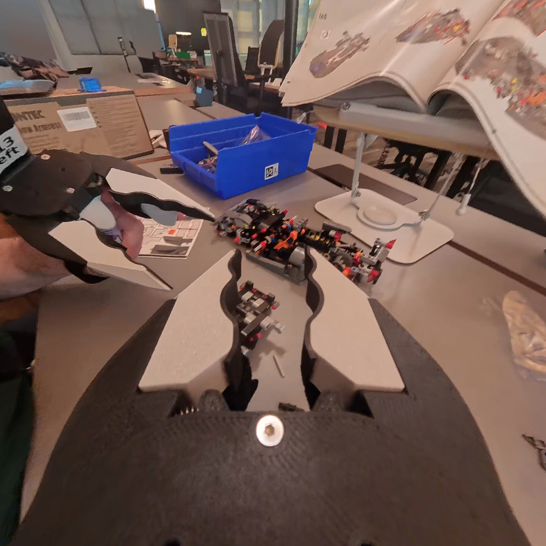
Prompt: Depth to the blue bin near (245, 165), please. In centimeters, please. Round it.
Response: Close to 47 cm.

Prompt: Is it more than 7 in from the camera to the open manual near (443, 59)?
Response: Yes.

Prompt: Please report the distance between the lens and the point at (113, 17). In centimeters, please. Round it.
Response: I'd say 427 cm.

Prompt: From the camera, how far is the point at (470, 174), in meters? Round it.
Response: The camera is 1.60 m from the point at (470, 174).

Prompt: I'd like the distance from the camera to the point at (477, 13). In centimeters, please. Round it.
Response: About 27 cm from the camera.

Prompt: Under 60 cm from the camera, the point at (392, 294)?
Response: Yes.

